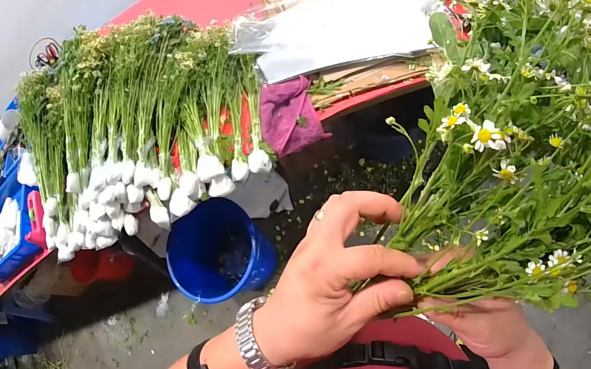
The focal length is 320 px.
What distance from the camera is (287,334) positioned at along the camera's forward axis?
0.210 metres

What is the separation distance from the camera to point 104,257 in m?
1.450

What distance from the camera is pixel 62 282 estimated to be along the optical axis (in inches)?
60.19

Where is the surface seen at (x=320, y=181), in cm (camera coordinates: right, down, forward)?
(12.7, -1.8, 161.6)

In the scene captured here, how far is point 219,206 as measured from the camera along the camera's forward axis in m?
1.163

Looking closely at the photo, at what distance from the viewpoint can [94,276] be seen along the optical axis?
1.595 metres

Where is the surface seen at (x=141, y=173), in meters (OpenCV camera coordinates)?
(-0.430, -0.044, 0.827)

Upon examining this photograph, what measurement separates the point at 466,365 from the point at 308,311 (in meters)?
0.238

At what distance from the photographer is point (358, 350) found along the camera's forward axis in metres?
0.315

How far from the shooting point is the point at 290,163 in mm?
1640

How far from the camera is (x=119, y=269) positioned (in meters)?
1.596

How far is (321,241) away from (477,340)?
151 mm

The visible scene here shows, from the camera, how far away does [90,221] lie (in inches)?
32.99

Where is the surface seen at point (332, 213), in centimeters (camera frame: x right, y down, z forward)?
(2.7, 2.1, 23.0)

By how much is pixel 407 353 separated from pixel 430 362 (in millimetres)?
29
